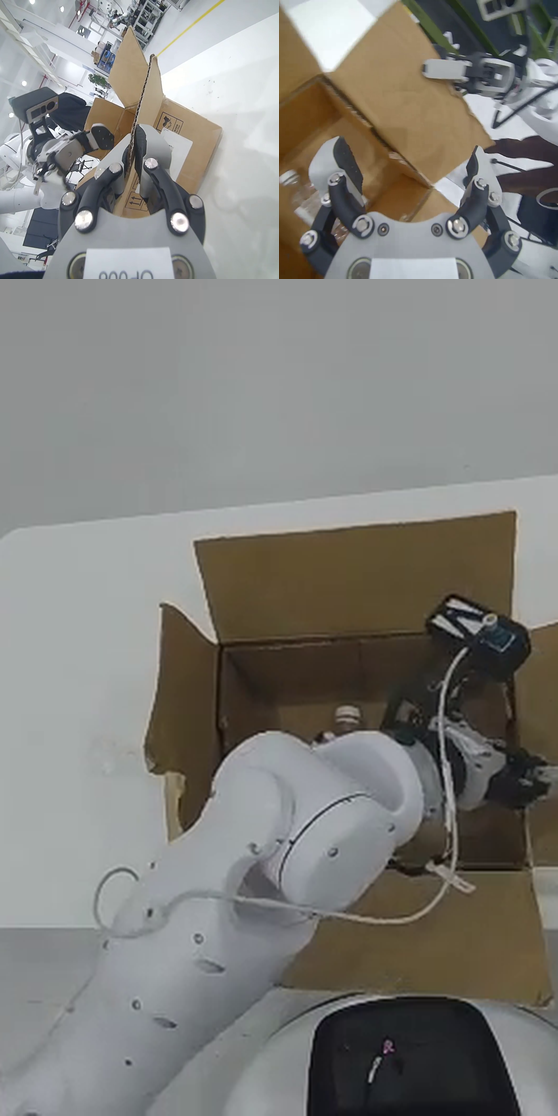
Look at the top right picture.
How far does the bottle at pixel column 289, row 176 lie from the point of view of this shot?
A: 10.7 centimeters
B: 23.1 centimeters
B: 23.1 centimeters
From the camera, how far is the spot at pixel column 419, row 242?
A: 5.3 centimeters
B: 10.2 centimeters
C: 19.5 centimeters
A: 5.3 centimeters
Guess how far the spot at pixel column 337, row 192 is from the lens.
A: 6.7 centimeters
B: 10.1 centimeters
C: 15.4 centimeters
A: 6.7 centimeters
